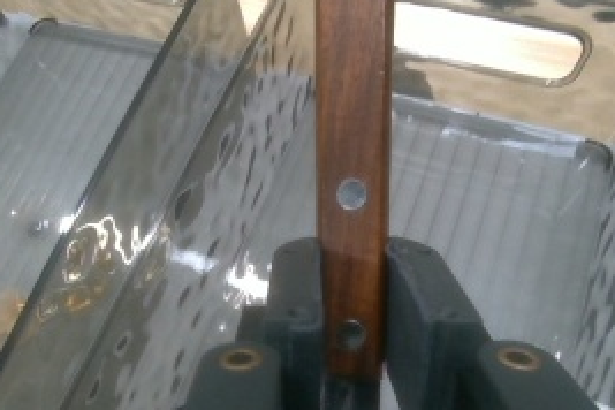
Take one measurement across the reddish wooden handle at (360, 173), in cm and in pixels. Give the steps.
Real span: about 1.1 cm
Endpoints: (319, 173), (388, 173)
Span in the image = 388 - 319 = 69 px
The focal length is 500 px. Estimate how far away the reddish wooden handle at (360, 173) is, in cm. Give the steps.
Distance from the camera = focal length * real span / span in the image = 500 * 1.1 / 69 = 8.0 cm
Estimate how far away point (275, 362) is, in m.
0.066
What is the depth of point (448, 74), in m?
0.234
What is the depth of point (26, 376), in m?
0.161
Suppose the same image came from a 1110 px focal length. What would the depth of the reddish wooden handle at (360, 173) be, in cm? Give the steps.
Distance from the camera = focal length * real span / span in the image = 1110 * 1.1 / 69 = 17.7 cm
